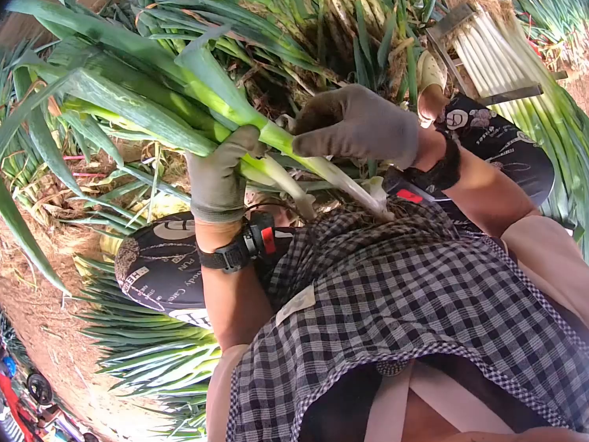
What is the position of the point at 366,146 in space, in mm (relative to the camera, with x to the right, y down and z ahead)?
(66, -69, 209)

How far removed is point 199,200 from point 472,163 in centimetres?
29.8

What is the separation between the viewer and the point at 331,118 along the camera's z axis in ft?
0.747

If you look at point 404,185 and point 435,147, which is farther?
point 404,185

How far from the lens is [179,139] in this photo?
174 mm

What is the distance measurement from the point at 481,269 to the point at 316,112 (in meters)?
0.217

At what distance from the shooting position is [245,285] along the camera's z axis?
1.010 feet

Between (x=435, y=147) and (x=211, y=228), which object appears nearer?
(x=435, y=147)

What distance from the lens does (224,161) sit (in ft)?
0.726

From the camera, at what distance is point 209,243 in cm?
27.2

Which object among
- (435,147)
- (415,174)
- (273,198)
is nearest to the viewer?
(435,147)

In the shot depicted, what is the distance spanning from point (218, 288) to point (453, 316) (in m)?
0.262

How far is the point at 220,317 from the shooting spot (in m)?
0.303

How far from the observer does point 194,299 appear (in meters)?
0.321

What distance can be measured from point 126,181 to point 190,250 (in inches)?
23.97

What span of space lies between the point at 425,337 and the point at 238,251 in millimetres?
222

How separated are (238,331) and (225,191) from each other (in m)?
0.196

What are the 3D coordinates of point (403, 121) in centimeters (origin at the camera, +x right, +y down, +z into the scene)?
(10.1, -9.4, 19.7)

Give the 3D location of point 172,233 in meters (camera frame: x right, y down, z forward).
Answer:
(-0.178, 0.017, 0.321)

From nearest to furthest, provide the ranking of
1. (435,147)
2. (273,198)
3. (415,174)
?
(435,147)
(415,174)
(273,198)

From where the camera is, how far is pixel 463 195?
0.234m

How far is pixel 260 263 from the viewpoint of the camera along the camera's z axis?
1.084ft
